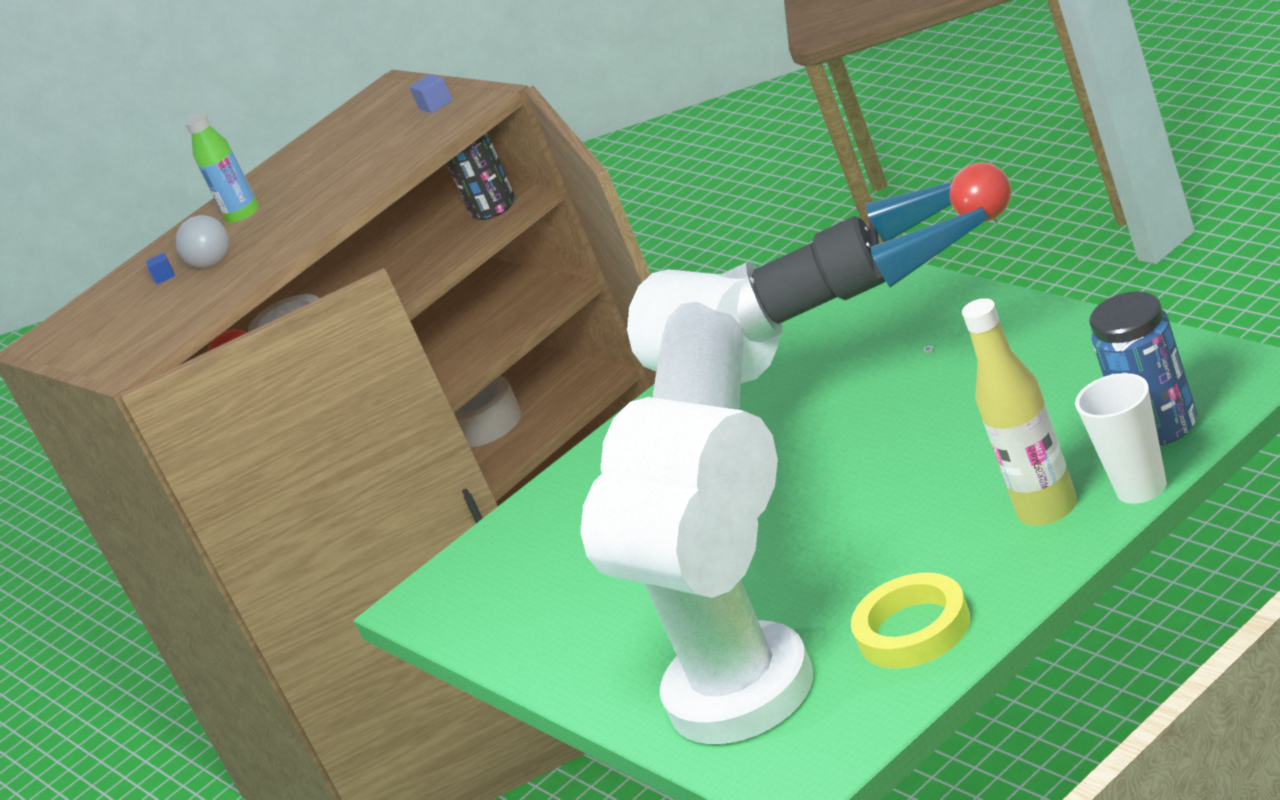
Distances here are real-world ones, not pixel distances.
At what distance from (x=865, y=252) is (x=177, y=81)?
2.794 meters

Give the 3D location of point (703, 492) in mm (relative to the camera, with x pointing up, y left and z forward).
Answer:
(-80, -55, 2322)

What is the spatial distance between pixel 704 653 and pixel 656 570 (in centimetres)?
11.5

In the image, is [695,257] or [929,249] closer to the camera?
[929,249]

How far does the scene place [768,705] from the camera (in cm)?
240.5

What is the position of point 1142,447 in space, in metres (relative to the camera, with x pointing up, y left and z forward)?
(-0.044, -0.465, 2.469)

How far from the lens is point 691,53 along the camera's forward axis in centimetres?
514.0

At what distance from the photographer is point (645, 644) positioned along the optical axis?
2.602 m

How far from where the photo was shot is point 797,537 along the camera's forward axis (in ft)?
8.730

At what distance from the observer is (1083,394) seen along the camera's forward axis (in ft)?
8.178

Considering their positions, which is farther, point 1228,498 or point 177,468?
point 1228,498

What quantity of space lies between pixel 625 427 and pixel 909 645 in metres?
0.324

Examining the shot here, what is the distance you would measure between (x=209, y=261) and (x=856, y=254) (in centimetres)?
105.0

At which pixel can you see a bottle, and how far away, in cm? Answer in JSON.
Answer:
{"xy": [1018, 423], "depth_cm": 247.1}

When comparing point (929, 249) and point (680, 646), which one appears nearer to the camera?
point (680, 646)

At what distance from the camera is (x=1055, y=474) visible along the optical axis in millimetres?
2508

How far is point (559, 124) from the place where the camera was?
3.392m

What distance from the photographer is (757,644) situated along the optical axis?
242.3 centimetres
